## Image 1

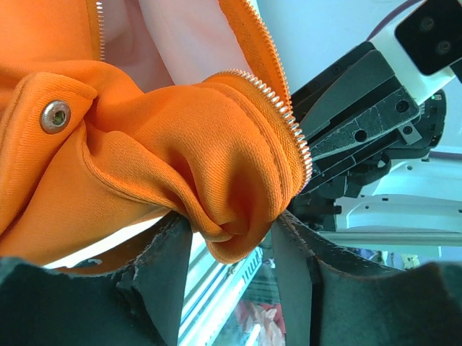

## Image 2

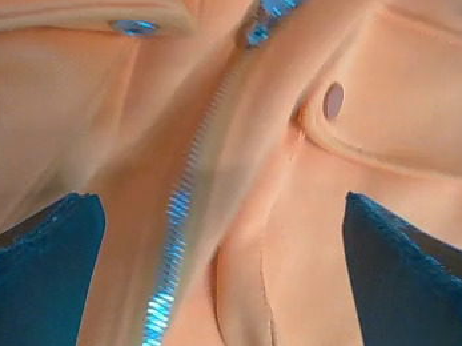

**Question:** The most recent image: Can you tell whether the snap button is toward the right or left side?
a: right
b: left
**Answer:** a

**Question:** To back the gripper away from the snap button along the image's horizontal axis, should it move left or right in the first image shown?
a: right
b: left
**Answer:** a

